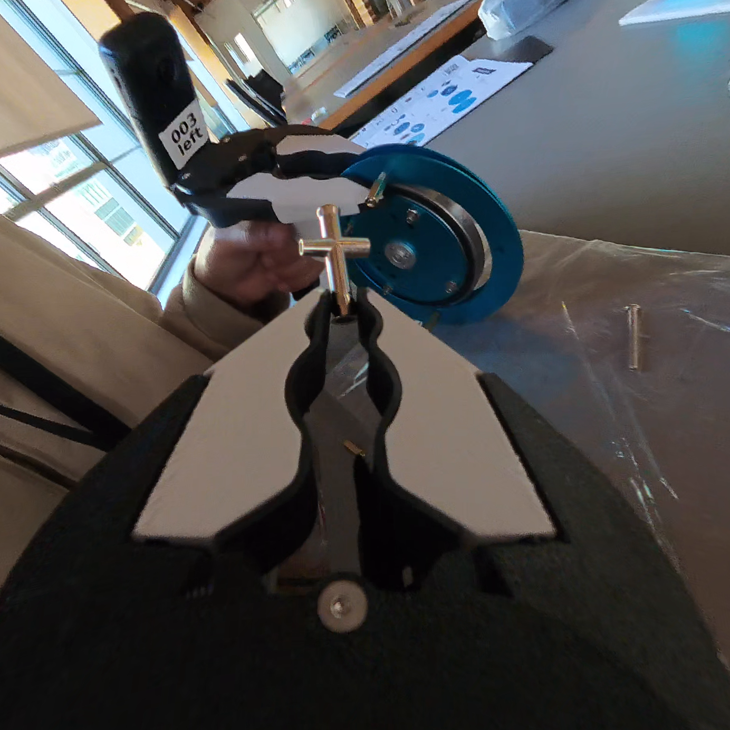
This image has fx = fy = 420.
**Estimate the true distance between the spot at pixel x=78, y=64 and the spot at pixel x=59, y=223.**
91.3 inches

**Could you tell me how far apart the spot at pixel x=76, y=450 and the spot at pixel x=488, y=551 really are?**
10.7 inches

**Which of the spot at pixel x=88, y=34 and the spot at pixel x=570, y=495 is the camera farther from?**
The spot at pixel x=88, y=34

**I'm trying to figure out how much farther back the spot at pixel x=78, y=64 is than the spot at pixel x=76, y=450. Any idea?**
134.3 inches

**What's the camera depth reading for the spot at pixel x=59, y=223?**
101.7 inches

